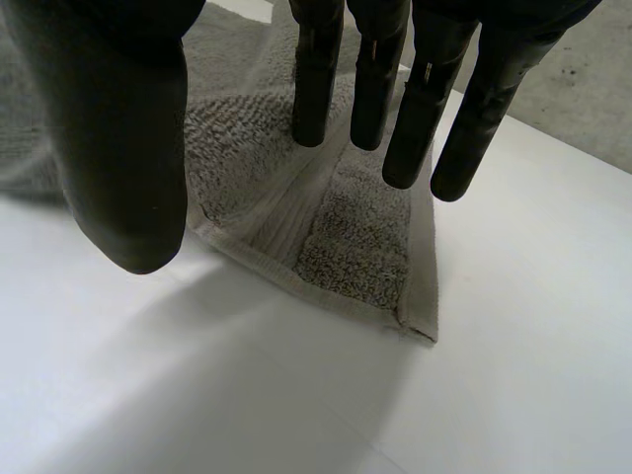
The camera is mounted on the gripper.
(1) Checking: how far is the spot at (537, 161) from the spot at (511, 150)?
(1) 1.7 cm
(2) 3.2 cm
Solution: 2
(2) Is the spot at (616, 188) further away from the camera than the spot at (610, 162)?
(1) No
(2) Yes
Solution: 1
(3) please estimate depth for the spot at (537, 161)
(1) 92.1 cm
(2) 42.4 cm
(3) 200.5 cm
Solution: 2
